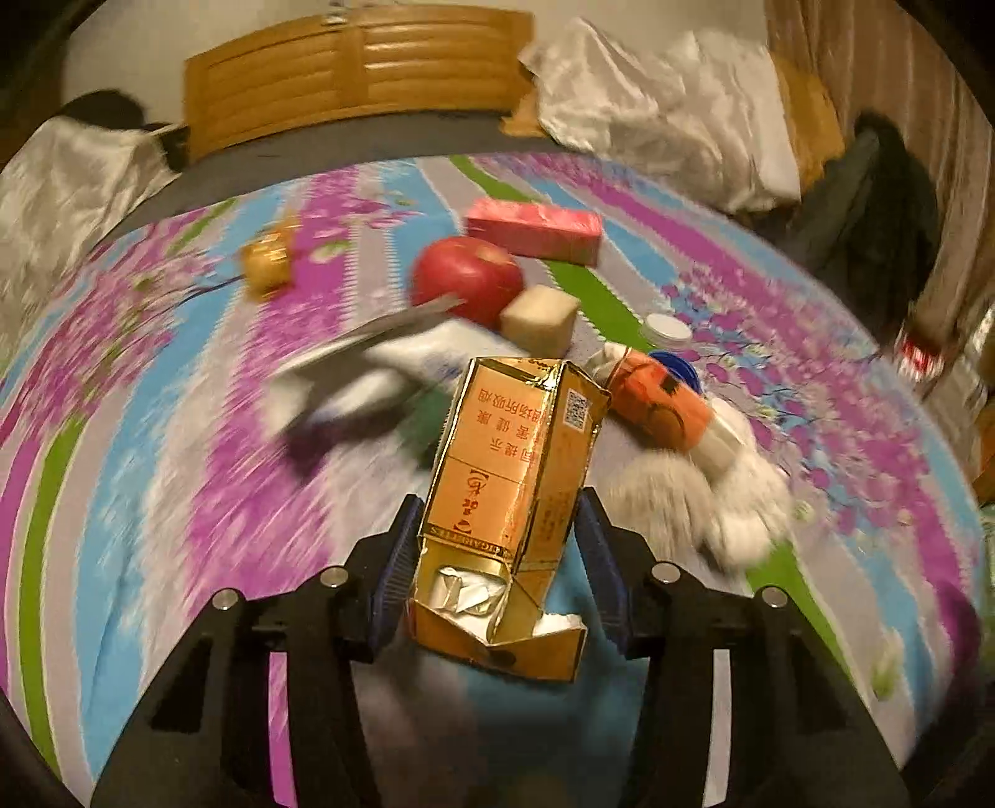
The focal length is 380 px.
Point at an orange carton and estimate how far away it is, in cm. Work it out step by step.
Location: (523, 422)
Endpoints: (427, 504), (570, 522)
Span in the image = √((570 − 427)² + (522 − 504)²) = 144 px
Real span ≈ 4.4 cm
Distance from the camera = focal length × real span / span in the image = 380 × 4.4 / 144 = 11.6 cm
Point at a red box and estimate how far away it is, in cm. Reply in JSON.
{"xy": [527, 228], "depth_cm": 32.5}
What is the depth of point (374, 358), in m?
0.158
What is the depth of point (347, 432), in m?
0.177
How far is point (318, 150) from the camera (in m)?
0.710
